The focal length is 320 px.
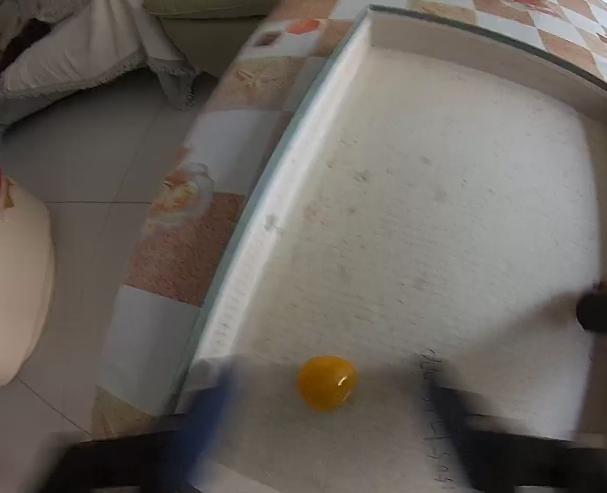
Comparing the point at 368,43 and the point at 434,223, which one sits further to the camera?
the point at 368,43

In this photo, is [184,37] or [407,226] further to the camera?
[184,37]

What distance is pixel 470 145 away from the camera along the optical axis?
0.156 meters

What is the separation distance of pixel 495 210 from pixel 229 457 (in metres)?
0.172

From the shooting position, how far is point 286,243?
0.152 metres

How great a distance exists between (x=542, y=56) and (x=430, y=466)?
0.251 m

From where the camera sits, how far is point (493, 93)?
0.170 meters

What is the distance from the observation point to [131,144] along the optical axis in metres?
1.066

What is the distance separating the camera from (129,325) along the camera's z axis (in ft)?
0.514

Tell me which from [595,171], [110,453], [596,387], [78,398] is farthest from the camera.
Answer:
[78,398]

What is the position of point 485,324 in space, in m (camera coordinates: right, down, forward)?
(0.078, 0.032, 0.120)

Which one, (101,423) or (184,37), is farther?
(184,37)

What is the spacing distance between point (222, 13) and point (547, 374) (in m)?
0.897

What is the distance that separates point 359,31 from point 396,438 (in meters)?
0.220

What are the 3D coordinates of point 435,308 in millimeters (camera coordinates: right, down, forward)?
(56, 26, 127)

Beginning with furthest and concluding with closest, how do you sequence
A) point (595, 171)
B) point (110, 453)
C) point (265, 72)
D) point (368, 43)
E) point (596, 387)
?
point (265, 72), point (368, 43), point (595, 171), point (596, 387), point (110, 453)

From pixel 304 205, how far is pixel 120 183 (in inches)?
42.72

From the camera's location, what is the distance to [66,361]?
0.797 m

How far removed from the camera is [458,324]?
122mm

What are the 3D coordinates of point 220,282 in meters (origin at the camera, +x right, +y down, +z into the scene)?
(-0.031, 0.013, 0.119)

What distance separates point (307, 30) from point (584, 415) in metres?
0.323

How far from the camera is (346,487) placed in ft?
0.346

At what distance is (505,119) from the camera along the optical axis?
0.525 feet
